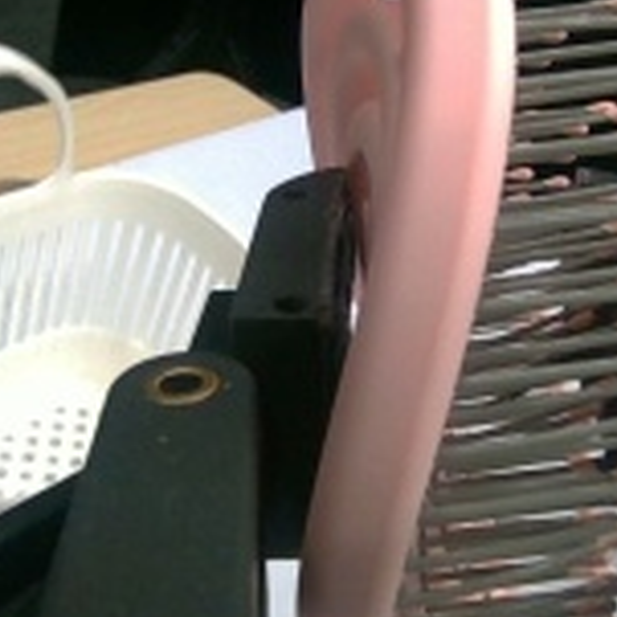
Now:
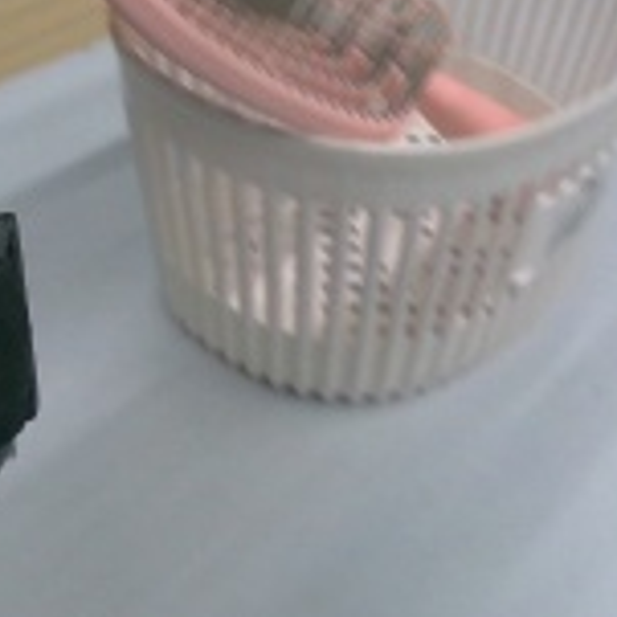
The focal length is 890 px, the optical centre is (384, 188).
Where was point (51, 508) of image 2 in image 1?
out of view
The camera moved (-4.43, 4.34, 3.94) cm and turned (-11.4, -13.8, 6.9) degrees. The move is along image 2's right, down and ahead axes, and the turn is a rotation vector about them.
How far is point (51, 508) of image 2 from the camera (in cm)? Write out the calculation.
Match in image 1: out of view, so can't triangulate
Depth by eye ≈ 22.7 cm
